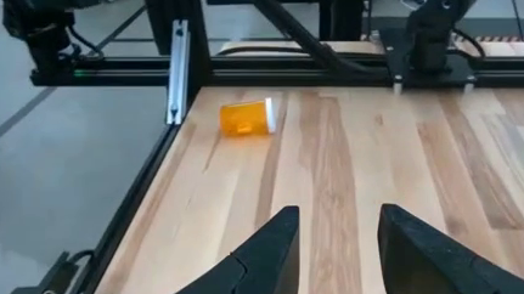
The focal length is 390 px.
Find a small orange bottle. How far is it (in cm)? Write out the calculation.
Position in the image: (247, 118)
Endpoints: (220, 123), (274, 114)
Apparent span = sqrt((274 - 220)**2 + (123 - 114)**2) = 55 px
True span ~ 7.2 cm
Depth = focal length * true span / apparent span = 390 * 7.2 / 55 = 51.1 cm
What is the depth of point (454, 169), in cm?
45.8
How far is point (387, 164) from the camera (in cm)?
46.9
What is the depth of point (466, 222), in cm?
39.4
